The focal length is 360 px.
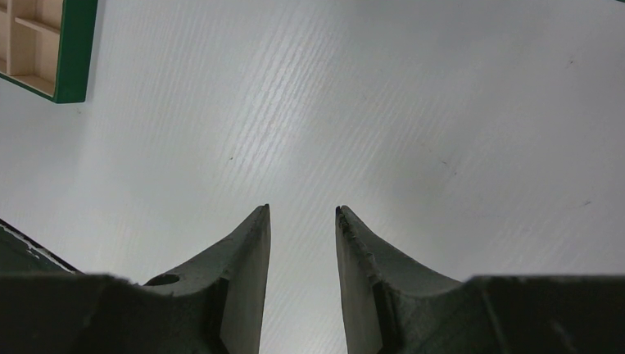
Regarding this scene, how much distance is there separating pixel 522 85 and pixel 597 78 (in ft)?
0.108

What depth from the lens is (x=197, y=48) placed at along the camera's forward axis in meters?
0.230

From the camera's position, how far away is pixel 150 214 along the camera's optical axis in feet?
0.907

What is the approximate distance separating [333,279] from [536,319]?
0.728 ft

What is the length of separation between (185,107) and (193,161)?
3.9cm

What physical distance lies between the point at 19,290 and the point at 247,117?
20.6cm

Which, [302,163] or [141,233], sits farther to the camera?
[141,233]

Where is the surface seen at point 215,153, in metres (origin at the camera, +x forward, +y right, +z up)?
(0.247, -0.068, 0.016)

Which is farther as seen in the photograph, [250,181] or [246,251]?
[250,181]

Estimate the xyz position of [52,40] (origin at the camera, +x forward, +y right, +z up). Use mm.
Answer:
(253, -191, 100)

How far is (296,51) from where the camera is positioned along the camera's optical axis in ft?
0.700

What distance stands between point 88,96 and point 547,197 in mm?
316

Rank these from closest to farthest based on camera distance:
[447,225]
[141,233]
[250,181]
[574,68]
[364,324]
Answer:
[364,324] → [574,68] → [447,225] → [250,181] → [141,233]

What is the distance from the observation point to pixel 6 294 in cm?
3.3

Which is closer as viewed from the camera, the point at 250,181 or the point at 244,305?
the point at 244,305

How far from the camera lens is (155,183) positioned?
0.267 m

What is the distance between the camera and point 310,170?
0.230 metres

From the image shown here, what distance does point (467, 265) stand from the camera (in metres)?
0.219

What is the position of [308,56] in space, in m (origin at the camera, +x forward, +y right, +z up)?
(0.212, -0.003, 0.072)

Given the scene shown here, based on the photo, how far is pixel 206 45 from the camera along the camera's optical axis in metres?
0.228

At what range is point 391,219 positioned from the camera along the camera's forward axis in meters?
0.224

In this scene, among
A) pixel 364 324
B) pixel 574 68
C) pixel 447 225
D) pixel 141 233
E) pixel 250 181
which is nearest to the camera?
pixel 364 324

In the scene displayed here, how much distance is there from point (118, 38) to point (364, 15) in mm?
173
